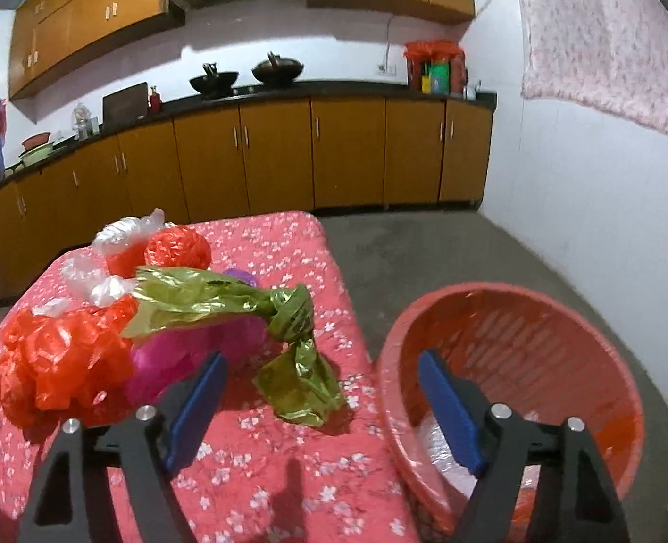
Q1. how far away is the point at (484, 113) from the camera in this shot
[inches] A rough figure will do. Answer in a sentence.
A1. The distance from the camera to the point at (484, 113) is 57 inches.

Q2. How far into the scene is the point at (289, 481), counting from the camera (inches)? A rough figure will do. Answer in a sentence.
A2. The point at (289, 481) is at a depth of 5 inches.

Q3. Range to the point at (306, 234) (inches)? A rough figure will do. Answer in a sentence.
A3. Judging by eye, the point at (306, 234) is 16 inches from the camera.

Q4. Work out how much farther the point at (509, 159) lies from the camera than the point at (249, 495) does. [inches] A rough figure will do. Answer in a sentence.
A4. From the viewpoint, the point at (509, 159) is farther than the point at (249, 495) by approximately 51 inches.

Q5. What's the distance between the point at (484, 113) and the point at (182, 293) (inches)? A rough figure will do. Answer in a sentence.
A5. The real-world distance between the point at (484, 113) and the point at (182, 293) is approximately 76 inches.

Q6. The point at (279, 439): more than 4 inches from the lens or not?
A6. Yes.

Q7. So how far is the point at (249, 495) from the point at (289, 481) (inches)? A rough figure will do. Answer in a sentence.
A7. Taking depth into account, the point at (249, 495) and the point at (289, 481) are 1 inch apart.

